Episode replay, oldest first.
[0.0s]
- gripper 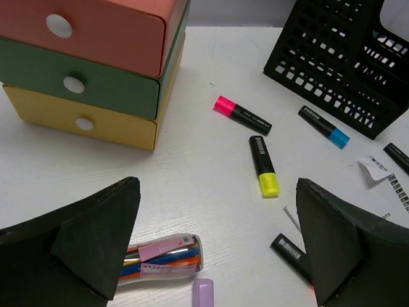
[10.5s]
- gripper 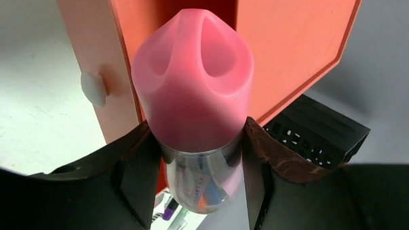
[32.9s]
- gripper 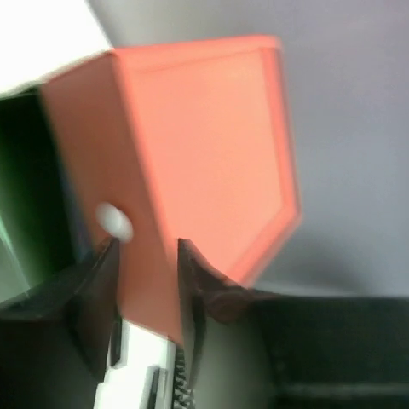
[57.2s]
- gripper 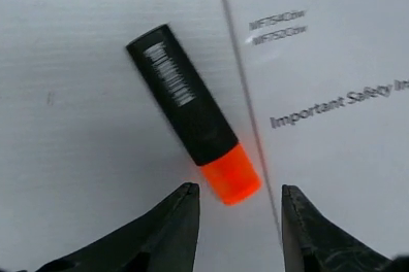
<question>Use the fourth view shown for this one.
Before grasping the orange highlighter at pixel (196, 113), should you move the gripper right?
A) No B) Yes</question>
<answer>A</answer>
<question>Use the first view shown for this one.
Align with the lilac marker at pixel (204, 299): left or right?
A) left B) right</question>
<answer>A</answer>
